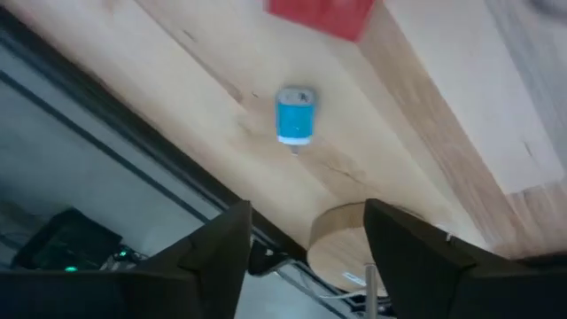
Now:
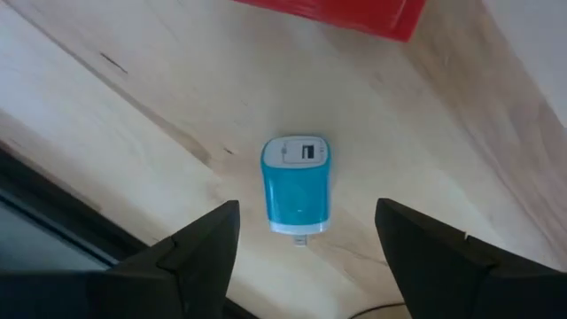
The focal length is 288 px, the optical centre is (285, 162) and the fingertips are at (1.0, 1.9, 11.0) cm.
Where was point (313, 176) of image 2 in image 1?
[305, 111]
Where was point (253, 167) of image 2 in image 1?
[269, 106]
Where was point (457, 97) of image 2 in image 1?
[387, 75]
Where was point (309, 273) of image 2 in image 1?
[298, 179]
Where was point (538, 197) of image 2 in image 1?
[431, 133]
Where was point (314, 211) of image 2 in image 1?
[304, 130]
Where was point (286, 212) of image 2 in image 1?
[288, 129]
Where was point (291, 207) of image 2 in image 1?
[291, 126]
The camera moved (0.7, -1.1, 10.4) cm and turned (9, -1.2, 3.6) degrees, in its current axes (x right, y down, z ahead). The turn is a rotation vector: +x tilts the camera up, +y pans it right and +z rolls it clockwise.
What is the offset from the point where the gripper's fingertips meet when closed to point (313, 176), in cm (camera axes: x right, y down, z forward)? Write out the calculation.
In image 1: (305, 111)
Lens distortion: small
With the camera's turn undone = (305, 111) rotated by (-9, 1.2, -3.6) degrees = (309, 155)
Shift in y = 155 - 176 = -21 px
Pixels from centre = 155 - 162 = -7 px
Depth = (focal length * move down - pixels from centre * move ahead) / shift = (288 * (-1.1) - (-7) * 10.4) / (-21) = (-316.8 - (-72.8)) / (-21) = -244 / (-21) = 11.6 cm
Right of the camera = (x - centre x) * depth / focal length = (313 - 285) * 11.6 / 288 = 1.1 cm
Down from the camera = (y - centre y) * depth / focal length = (176 - 162) * 11.6 / 288 = 0.6 cm
Offset = (right, down, depth) - fingertips = (1.1, 0.6, 11.6) - (1.0, 1.9, 11.0) = (0.1, -1.3, 0.6) cm
Between the fingers? maybe
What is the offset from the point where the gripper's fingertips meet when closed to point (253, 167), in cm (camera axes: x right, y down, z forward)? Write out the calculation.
In image 1: (269, 106)
Lens distortion: small
With the camera's turn undone = (269, 106) rotated by (-9, 1.2, -3.6) degrees = (273, 153)
Shift in x = 273 - 253 = 20 px
Pixels from centre = 273 - 285 = -12 px
Depth = (focal length * move right - pixels from centre * move ahead) / shift = (288 * 0.7 - (-12) * 10.4) / 20 = (201.6 - (-124.8)) / 20 = 326.4 / 20 = 16.3 cm
Right of the camera = (x - centre x) * depth / focal length = (253 - 285) * 16.3 / 288 = -1.8 cm
Down from the camera = (y - centre y) * depth / focal length = (167 - 162) * 16.3 / 288 = 0.3 cm
Offset = (right, down, depth) - fingertips = (-1.8, 0.3, 16.3) - (1.0, 1.9, 11.0) = (-2.8, -1.6, 5.3) cm
Between the fingers? no
